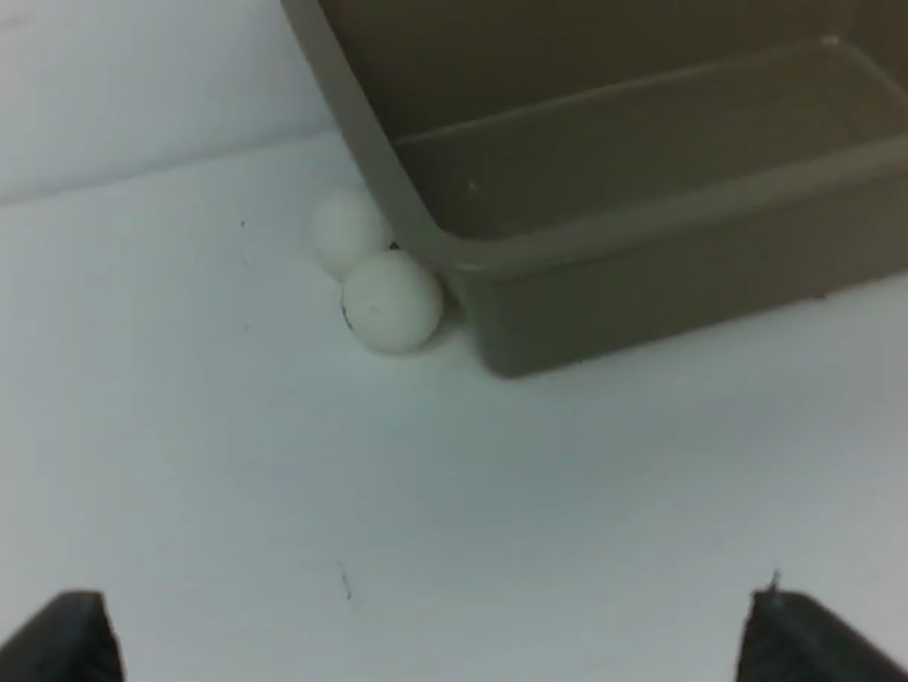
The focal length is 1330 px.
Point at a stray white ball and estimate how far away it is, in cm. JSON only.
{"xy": [388, 291], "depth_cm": 49.6}
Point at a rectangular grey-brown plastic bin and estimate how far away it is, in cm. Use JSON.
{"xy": [719, 91], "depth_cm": 63.3}
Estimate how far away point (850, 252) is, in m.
0.498
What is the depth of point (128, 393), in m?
0.515
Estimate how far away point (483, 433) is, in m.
0.488
